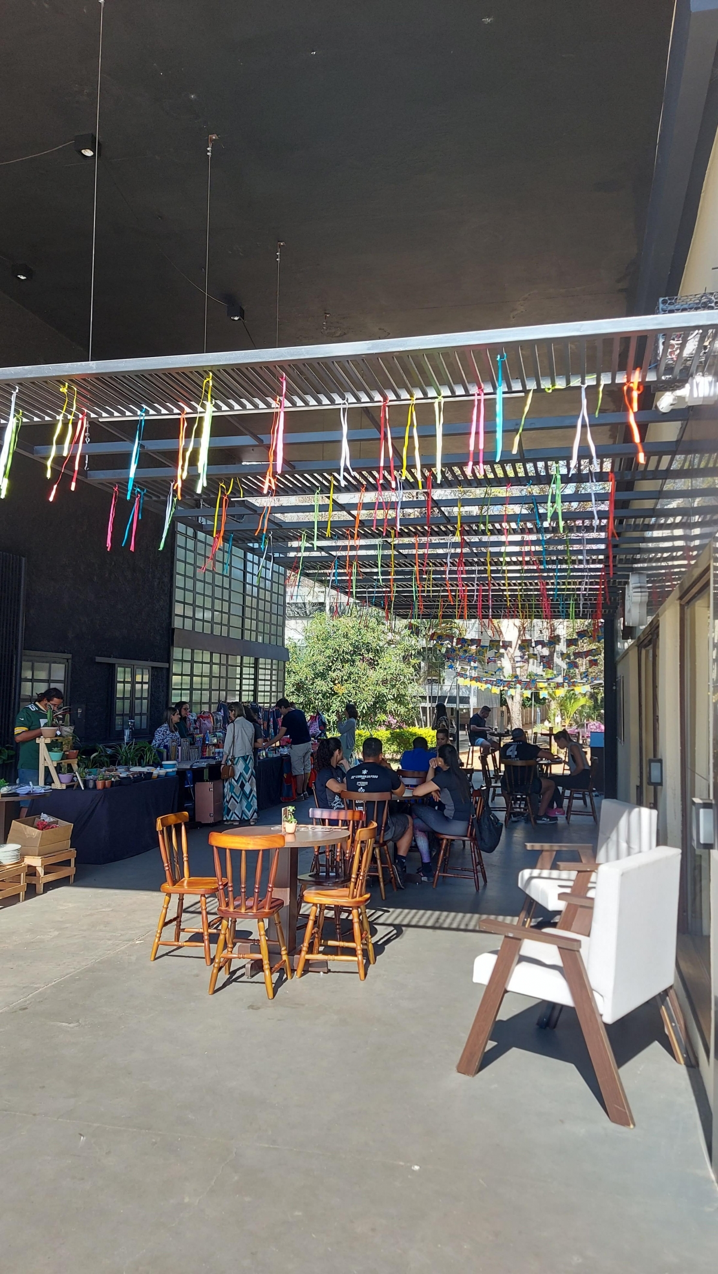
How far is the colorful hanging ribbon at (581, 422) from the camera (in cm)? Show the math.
Edge pixels: (584, 384), (570, 472)
Real span ≈ 37.9 cm
Span in pixels = √((584 − 570)² + (472 − 384)²) = 89 px
Focal length ≈ 820 px
Depth = focal length × real span ÷ span in pixels = 820 × 37.9 ÷ 89 = 349.2 cm
